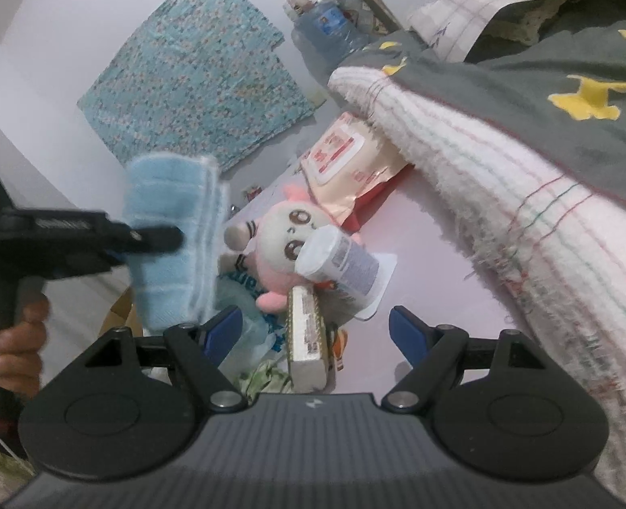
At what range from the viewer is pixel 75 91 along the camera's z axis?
1307mm

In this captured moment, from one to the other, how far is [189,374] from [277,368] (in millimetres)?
182

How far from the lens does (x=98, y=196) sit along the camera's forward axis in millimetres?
1407

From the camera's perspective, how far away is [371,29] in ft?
4.010

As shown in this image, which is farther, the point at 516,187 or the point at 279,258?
the point at 279,258

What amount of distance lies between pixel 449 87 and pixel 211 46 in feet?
5.417

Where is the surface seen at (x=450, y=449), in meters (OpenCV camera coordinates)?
(0.024, 0.034, 0.040)

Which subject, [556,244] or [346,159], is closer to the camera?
[556,244]

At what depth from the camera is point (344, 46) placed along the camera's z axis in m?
1.239

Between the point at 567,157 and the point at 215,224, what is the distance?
0.248 metres

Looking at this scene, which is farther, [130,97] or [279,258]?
[130,97]

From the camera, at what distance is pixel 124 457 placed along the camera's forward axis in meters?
0.035

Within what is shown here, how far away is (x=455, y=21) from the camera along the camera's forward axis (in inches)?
10.93

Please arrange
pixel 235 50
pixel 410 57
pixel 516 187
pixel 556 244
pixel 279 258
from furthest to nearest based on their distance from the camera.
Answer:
1. pixel 235 50
2. pixel 410 57
3. pixel 279 258
4. pixel 516 187
5. pixel 556 244

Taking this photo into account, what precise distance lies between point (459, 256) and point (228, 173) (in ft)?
5.932

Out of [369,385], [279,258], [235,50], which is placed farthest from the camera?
[235,50]

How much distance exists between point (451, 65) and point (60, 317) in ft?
5.800

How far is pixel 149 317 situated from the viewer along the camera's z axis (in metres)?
0.193

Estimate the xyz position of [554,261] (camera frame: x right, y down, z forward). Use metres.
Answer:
(0.116, 0.005, 0.111)

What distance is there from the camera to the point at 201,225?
21.4cm

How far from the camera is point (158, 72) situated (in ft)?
4.497

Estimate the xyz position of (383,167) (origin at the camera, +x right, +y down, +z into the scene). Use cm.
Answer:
(7.3, -9.1, 30.0)

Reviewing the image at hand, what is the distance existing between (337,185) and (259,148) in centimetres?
157.1
